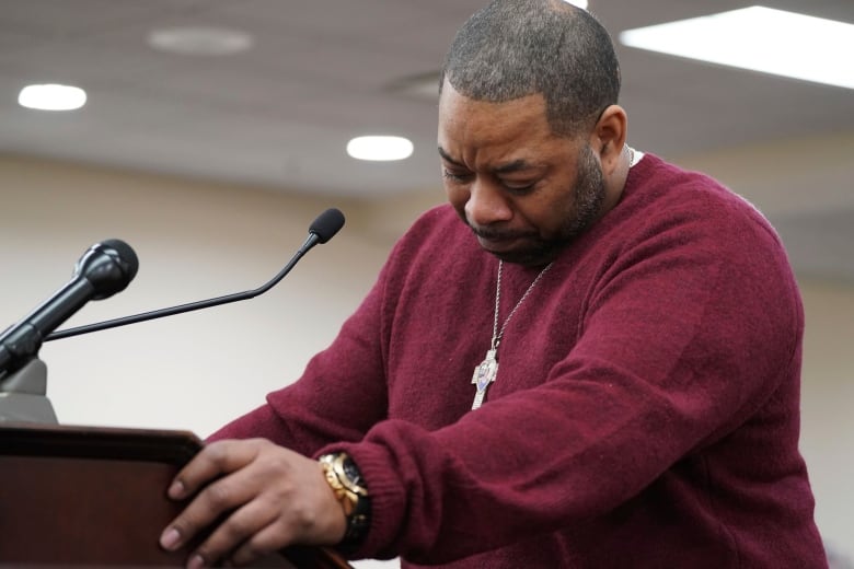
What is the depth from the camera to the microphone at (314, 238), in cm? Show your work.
Opposite edges: (45, 341), (339, 209)
Physical size across the line of sight: about 28.6 cm
Apparent size = sqrt((339 - 45)^2 + (341 - 209)^2) = 322 px
Focal length: about 3540 px
Distance = focal length * physical size / apparent size = 3540 * 28.6 / 322 = 314.4 cm
